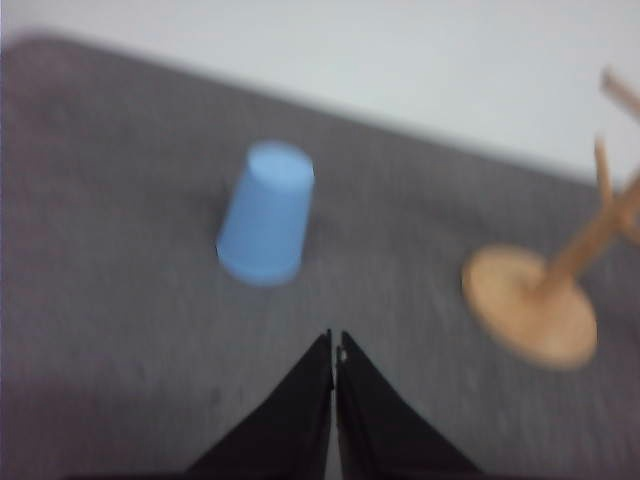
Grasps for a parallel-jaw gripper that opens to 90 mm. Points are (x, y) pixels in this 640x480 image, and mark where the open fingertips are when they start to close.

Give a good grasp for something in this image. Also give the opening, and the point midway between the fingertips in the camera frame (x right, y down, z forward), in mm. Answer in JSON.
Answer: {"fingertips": [[224, 187], [319, 211]], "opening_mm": 85, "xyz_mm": [-53, -35, 401]}

